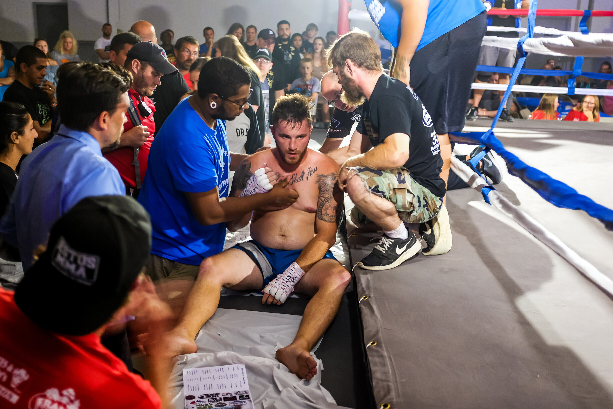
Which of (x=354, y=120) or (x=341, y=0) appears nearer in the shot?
(x=354, y=120)

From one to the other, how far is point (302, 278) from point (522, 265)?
1142 mm

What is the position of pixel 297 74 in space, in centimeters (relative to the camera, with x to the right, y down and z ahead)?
(-15, -215, 706)

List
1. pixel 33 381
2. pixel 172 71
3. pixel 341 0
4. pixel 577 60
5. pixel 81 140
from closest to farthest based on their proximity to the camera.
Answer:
pixel 33 381 → pixel 81 140 → pixel 172 71 → pixel 577 60 → pixel 341 0

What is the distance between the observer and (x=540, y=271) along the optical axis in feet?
7.02

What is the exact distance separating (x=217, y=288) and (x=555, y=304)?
5.08 ft

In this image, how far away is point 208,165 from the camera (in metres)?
2.05

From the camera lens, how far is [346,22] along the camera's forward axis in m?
7.18

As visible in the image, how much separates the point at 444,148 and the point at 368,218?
0.74 meters

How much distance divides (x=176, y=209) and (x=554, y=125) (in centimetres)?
498

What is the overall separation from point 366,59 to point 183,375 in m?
1.67

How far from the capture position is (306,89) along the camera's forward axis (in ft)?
22.6

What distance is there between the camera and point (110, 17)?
9862 mm

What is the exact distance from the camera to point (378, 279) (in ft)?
7.00

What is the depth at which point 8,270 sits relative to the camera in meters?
2.37

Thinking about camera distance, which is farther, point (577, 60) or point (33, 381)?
point (577, 60)

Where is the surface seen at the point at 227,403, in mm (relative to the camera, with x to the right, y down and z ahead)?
(-284, 714, 1531)

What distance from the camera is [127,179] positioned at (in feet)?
8.24

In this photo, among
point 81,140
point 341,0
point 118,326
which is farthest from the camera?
point 341,0

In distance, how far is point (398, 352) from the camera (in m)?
1.60

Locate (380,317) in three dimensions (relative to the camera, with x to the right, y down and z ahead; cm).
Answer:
(31, 48, 181)

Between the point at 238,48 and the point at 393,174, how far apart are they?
6.87 ft

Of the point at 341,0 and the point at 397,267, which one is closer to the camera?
the point at 397,267
